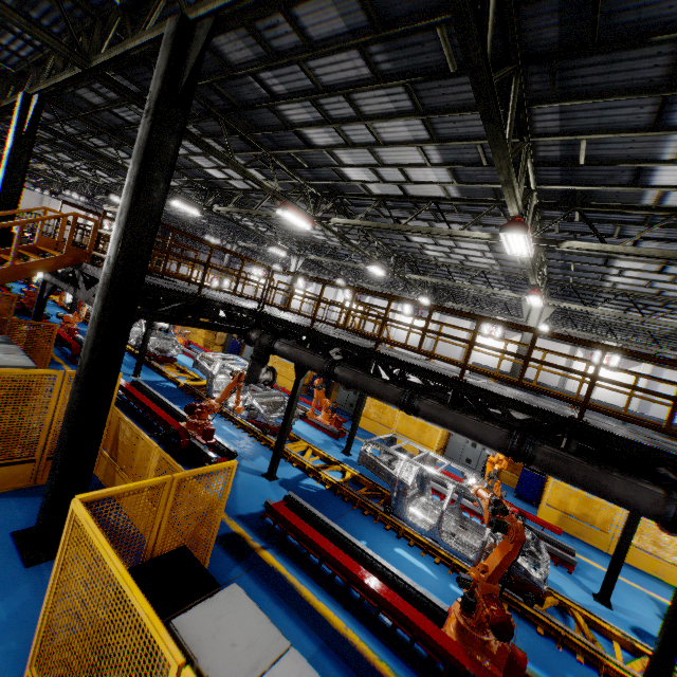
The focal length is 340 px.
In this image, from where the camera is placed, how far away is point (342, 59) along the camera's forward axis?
20.2 feet

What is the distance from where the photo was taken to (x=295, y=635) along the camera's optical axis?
16.4 feet

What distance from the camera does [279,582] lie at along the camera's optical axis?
5863 millimetres

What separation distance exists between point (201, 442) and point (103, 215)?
5.97m

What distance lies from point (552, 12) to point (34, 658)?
30.7 feet

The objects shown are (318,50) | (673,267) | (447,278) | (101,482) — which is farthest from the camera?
(447,278)

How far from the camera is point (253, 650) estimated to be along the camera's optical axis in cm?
244

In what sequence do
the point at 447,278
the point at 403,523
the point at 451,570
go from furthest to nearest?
the point at 447,278 → the point at 403,523 → the point at 451,570

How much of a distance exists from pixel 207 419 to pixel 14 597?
17.6 ft

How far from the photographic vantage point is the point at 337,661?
4812mm

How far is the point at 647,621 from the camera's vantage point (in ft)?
26.0

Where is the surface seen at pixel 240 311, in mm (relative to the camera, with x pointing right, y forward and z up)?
(-2714, 9391, 748)

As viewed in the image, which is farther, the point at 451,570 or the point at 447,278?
the point at 447,278

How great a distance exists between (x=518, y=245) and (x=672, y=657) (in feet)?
25.3

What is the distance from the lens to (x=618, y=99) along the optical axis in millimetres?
5277

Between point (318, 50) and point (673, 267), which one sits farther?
point (673, 267)

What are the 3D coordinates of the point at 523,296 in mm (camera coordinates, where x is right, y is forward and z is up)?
(8580, 15734, 1942)

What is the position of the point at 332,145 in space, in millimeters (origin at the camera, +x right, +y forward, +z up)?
(-161, 9367, 5342)

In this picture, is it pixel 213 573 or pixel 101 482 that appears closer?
pixel 213 573

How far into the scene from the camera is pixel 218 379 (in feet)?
43.7

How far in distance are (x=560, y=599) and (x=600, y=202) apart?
360 inches

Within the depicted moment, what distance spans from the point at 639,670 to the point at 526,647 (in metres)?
2.21

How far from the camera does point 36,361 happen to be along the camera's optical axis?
9.20m
